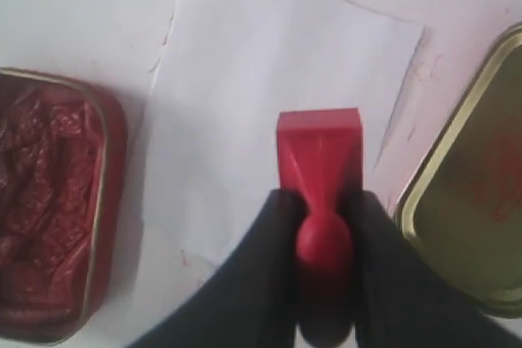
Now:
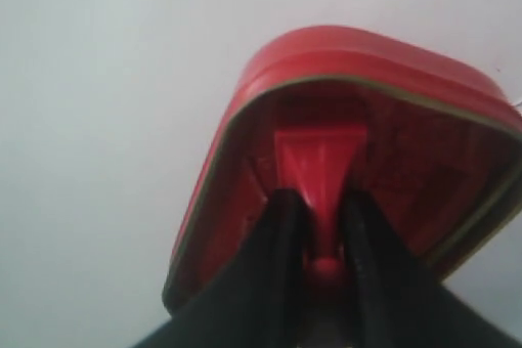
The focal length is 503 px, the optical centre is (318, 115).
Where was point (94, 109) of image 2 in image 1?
out of view
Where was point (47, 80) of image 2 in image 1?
out of view
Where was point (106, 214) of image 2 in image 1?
out of view
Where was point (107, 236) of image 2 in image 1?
out of view
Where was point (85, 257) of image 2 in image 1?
out of view
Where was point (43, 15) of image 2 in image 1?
out of view
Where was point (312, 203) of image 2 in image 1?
moved
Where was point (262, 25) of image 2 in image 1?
out of view
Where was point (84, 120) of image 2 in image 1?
out of view
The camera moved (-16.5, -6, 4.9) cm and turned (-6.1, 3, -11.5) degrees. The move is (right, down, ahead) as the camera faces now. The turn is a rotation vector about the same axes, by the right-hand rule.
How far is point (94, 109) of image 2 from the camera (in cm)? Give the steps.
Same point in image 1: out of view, so can't triangulate
Depth by eye ≈ 20.1 cm
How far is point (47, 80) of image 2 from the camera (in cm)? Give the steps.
Same point in image 1: out of view, so can't triangulate
Depth by eye ≈ 20.2 cm
